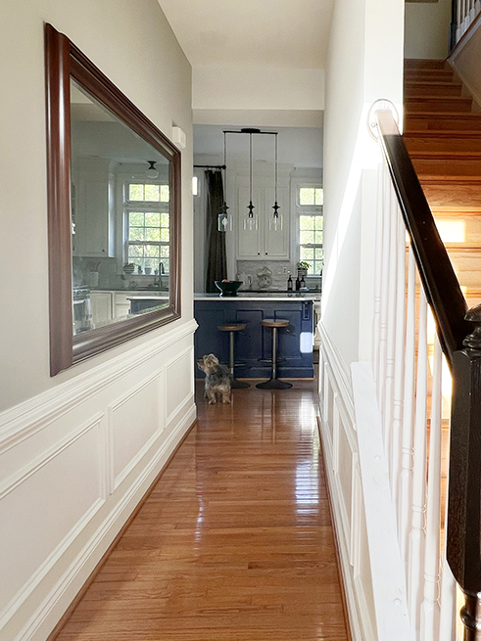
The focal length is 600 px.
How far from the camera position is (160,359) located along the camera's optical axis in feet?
12.5

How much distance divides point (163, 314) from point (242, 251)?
5603 mm

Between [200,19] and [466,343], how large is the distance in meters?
3.73

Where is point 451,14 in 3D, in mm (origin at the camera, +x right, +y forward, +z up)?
(2001, 5326, 2908)

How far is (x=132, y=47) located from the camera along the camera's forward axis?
3080 mm

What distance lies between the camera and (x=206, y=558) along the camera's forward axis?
271 cm

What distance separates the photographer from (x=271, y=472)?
148 inches

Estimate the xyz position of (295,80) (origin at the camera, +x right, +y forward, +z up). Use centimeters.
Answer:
(46, 475, 195)

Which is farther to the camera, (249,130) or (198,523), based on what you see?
(249,130)

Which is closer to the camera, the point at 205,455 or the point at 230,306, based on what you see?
the point at 205,455

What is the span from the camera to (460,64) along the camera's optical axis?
14.2 ft

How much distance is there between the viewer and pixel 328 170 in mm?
4156

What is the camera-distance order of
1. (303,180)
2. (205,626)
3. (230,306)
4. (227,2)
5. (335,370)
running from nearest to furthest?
(205,626)
(335,370)
(227,2)
(230,306)
(303,180)

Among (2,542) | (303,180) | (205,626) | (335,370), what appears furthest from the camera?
(303,180)

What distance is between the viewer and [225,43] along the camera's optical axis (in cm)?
434

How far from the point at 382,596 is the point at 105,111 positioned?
2222mm

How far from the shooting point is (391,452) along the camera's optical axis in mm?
1453

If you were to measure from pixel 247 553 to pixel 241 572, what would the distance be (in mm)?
164

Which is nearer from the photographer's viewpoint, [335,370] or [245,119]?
[335,370]

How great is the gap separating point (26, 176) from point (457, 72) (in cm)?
372

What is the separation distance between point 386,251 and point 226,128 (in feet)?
20.9

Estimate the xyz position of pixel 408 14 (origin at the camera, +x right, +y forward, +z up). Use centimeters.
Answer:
(173, 580, 314)

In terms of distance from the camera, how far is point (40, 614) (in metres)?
2.12
